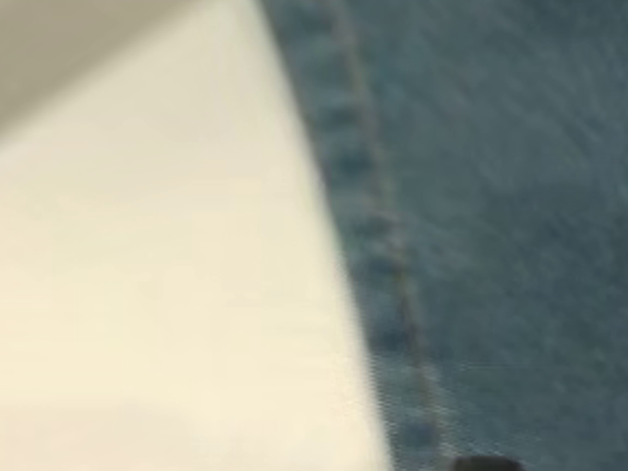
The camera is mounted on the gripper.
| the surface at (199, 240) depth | 0.322 meters |
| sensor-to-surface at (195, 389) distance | 0.326 meters |
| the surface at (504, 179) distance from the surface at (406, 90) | 0.030 meters |
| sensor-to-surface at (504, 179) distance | 0.295 meters |
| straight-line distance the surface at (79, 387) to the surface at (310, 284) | 0.067 meters |
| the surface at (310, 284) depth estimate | 0.315 meters |
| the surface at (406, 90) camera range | 0.301 meters |
